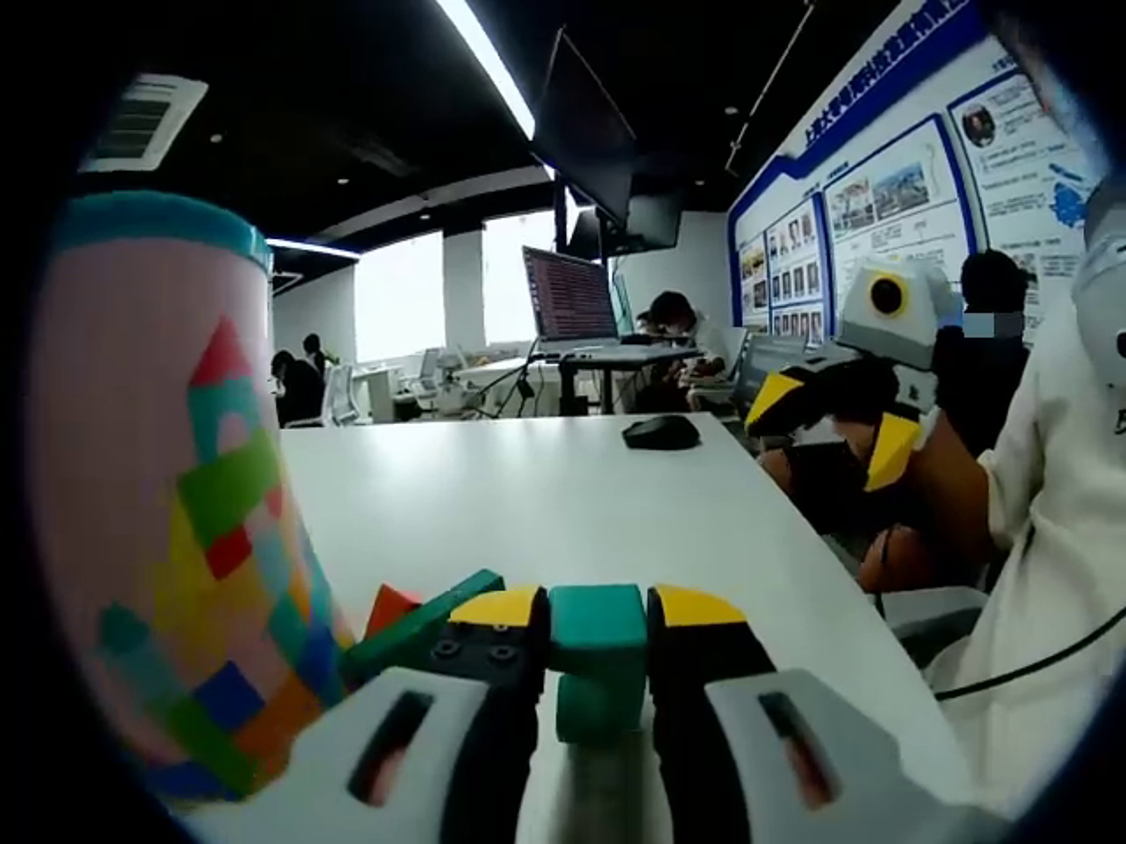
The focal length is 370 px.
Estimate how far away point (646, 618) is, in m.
0.10
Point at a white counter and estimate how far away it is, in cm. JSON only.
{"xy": [581, 493], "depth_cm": 34.7}
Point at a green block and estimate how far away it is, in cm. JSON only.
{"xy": [419, 619], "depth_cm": 13.8}
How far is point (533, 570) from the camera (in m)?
0.23
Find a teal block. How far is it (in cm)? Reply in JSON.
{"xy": [600, 654], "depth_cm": 8.8}
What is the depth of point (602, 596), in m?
0.11
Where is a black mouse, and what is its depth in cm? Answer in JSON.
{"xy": [662, 431], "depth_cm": 45.6}
